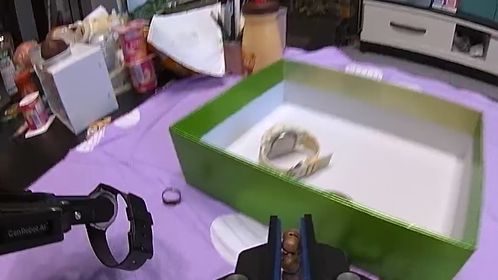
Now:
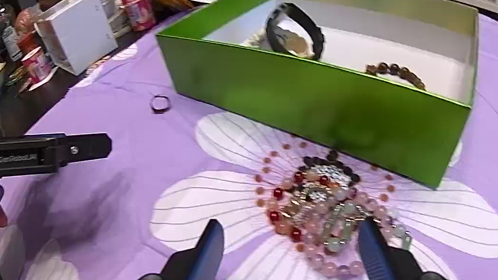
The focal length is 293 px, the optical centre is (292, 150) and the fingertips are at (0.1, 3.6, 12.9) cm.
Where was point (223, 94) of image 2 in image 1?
[235, 194]
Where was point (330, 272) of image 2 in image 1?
out of view
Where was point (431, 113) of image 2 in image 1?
[438, 249]
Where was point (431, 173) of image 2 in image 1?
out of view
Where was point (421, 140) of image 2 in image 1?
[425, 261]
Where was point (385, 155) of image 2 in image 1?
[391, 269]
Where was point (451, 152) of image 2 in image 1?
[453, 275]
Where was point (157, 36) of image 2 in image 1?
[167, 124]
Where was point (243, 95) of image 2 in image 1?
[255, 198]
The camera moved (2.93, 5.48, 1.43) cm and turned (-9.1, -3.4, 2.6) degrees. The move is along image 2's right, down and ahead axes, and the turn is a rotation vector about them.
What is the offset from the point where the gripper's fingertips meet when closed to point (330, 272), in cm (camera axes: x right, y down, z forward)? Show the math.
Same point in image 1: out of view, so can't triangulate
Depth ≈ 15.4 cm
Right of the camera ≈ 2.1 cm
Down from the camera ≈ 6.9 cm
Offset = (right, down, depth) − fingertips = (2.1, 6.9, 15.4) − (0.1, 3.6, 12.9) = (2.0, 3.3, 2.5) cm
Is that point where the fingertips would close? no
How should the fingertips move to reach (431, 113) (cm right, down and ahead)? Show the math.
Same point in image 1: (438, 249)
Lens distortion: too large to triangulate
Depth ≈ 15.2 cm
Right of the camera ≈ 7.9 cm
Down from the camera ≈ -2.1 cm
Offset = (right, down, depth) − fingertips = (7.9, -2.1, 15.2) − (0.1, 3.6, 12.9) = (7.8, -5.7, 2.3) cm
Is that point where the fingertips would close? no
